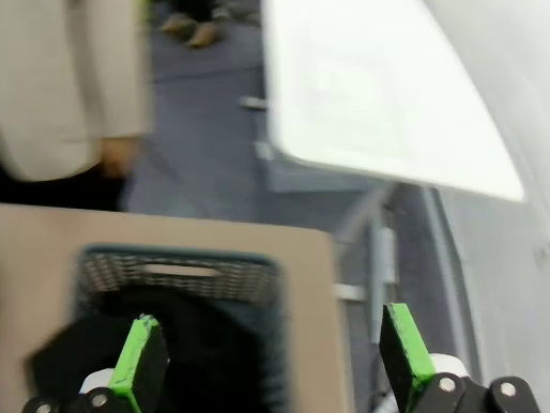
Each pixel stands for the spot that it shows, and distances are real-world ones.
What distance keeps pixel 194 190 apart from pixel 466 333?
136.9cm

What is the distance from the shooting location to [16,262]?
0.462 meters

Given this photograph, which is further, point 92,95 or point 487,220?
point 487,220

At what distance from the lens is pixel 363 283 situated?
160.3 cm

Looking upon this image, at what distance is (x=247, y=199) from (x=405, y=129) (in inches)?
39.09

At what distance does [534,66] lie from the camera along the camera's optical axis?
1.265 m

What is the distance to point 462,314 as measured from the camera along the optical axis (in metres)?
1.599

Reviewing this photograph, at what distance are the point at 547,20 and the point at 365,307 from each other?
4.664 ft

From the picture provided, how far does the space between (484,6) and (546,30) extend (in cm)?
47.6

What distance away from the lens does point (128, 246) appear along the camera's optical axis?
392mm

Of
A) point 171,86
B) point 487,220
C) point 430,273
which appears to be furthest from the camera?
point 171,86

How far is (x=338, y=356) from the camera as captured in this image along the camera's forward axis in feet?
1.623

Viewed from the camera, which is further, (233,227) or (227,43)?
(227,43)

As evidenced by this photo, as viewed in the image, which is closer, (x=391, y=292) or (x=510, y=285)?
(x=510, y=285)

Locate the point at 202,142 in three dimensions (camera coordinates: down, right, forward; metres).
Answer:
(-0.304, -0.342, 1.818)

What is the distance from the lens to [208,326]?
378 millimetres

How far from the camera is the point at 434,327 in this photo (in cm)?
155.7

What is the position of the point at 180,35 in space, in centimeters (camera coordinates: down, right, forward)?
(-106.6, -58.5, 222.7)

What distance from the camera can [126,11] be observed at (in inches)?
20.74

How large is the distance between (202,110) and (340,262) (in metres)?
1.023

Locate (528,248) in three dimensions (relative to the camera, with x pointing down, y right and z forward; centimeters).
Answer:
(14.7, 98.2, 128.9)

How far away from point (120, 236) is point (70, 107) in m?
0.265

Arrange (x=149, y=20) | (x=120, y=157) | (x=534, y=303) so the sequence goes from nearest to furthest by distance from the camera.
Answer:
(x=120, y=157), (x=534, y=303), (x=149, y=20)
